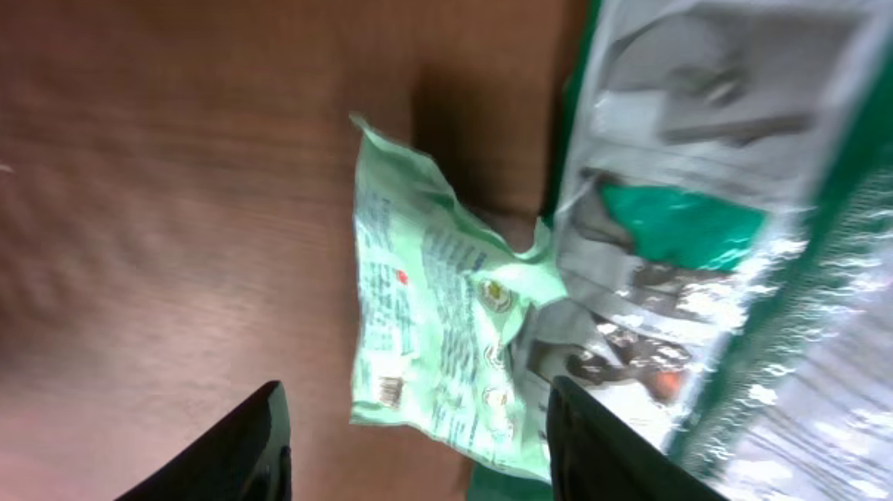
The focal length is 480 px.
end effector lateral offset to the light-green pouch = right 1.0 cm
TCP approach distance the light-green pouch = 5.4 cm
